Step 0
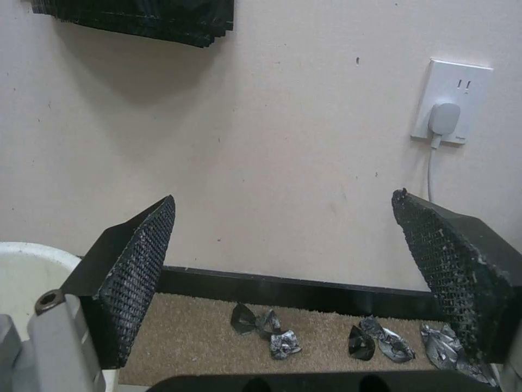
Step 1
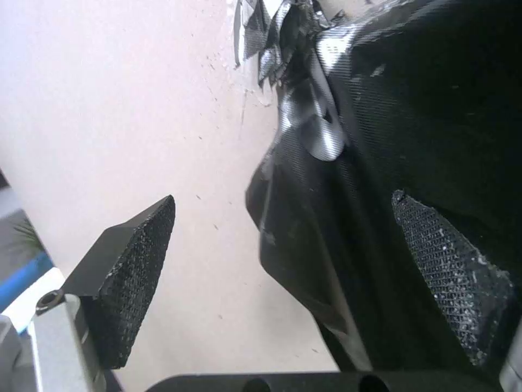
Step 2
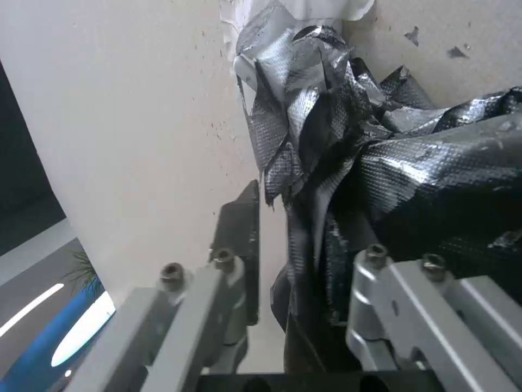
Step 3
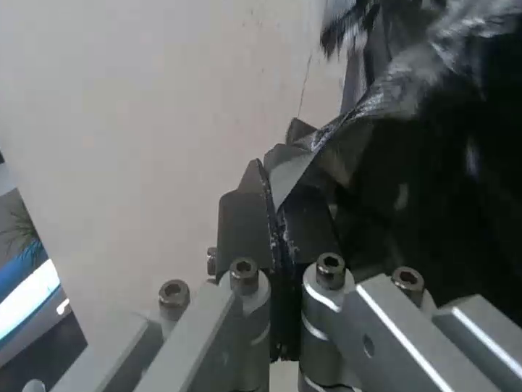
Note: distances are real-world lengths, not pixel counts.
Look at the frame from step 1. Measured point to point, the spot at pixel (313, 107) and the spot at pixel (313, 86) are 1.0cm apart.
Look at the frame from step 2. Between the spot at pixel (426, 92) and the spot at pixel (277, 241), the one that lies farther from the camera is the spot at pixel (277, 241).
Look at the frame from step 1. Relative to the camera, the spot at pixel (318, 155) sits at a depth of 16.7cm.
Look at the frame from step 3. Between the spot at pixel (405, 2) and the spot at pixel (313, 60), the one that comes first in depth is the spot at pixel (405, 2).
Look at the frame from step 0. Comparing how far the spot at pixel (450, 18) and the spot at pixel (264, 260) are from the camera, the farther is the spot at pixel (264, 260).
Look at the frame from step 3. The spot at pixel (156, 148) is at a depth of 45.4cm.
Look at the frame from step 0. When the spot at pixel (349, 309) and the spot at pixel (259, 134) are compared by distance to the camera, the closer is the spot at pixel (259, 134).
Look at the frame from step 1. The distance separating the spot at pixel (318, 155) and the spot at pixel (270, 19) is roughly 7.8cm.
